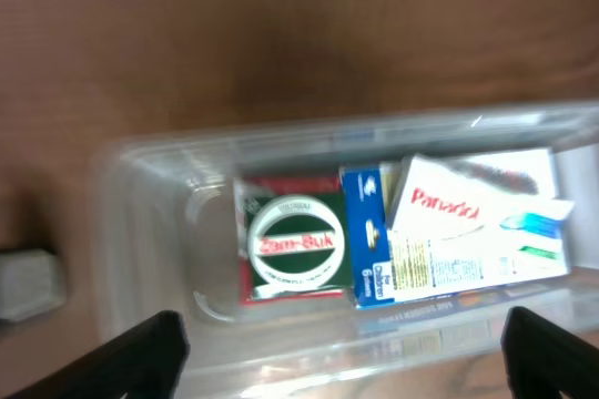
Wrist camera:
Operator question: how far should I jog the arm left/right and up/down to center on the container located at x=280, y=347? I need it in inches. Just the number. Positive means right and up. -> [-1.7, -5.9]
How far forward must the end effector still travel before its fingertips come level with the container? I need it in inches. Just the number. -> 5.0
